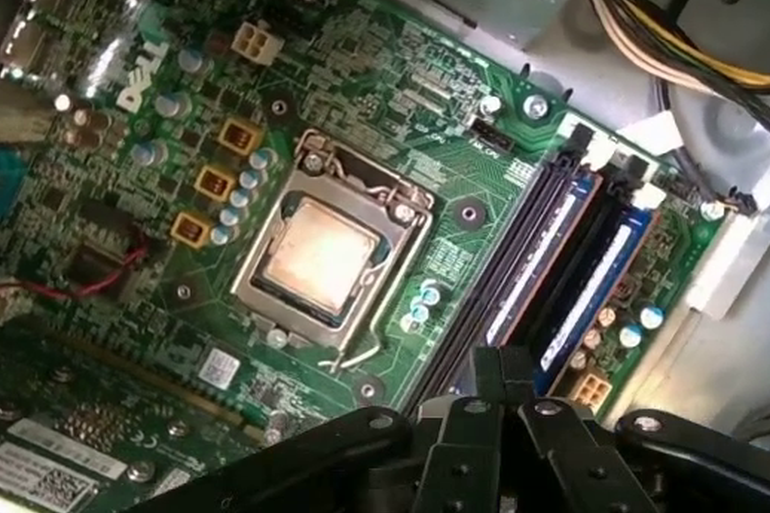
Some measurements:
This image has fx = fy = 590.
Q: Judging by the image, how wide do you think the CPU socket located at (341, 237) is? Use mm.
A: The CPU socket located at (341, 237): about 51 millimeters.
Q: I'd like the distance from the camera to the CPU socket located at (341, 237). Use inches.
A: It's roughly 8.0 inches from the lens.
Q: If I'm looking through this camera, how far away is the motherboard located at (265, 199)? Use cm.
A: It's roughly 20.3 centimeters from the lens.
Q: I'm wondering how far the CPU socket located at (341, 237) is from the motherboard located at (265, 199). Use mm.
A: Just about 29 millimeters.
